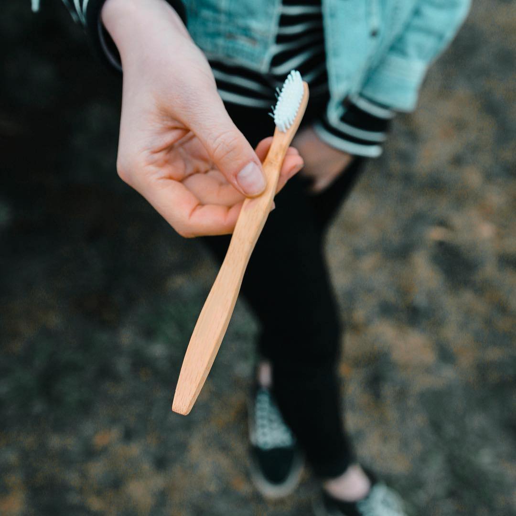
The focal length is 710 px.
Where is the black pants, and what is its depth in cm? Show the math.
Location: (298, 304)
Edges: (263, 110), (322, 477)
Size in the image = sqrt((322 - 263)^2 + (477 - 110)^2) = 372 px
Physical size: about 53.1 cm
Depth = focal length * physical size / size in the image = 710 * 53.1 / 372 = 101.3 cm
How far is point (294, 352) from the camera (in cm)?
105.1
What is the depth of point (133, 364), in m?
1.45
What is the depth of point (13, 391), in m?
1.39
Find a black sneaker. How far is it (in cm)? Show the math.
Location: (272, 447)
Edges: (260, 387), (282, 496)
Size in the image = sqrt((282 - 260)^2 + (496 - 387)^2) = 111 px
Physical size: about 21.3 cm
Depth = focal length * physical size / size in the image = 710 * 21.3 / 111 = 136.2 cm
